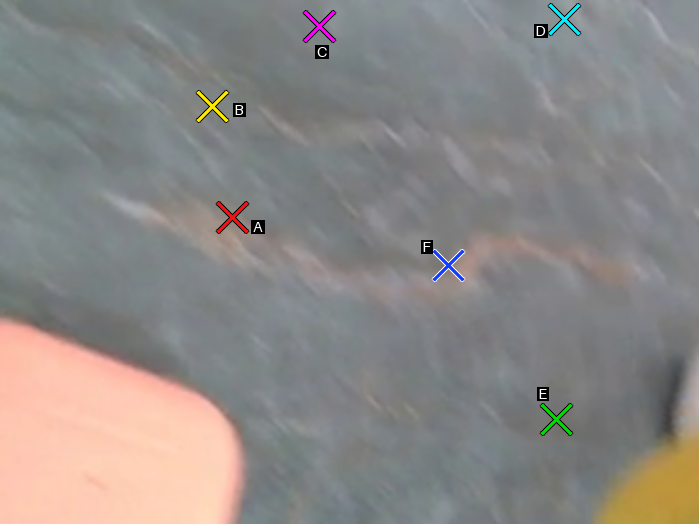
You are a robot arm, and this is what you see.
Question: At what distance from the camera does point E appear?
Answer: ~27.2 cm

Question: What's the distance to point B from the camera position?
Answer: ~21.8 cm

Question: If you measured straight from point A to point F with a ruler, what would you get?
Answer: ~6.5 cm

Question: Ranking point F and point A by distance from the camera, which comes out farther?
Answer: Point F

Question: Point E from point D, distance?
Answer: ~12.7 cm

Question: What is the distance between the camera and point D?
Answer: ~31.5 cm

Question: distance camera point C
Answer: ~24.4 cm

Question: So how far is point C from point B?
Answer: ~4.1 cm

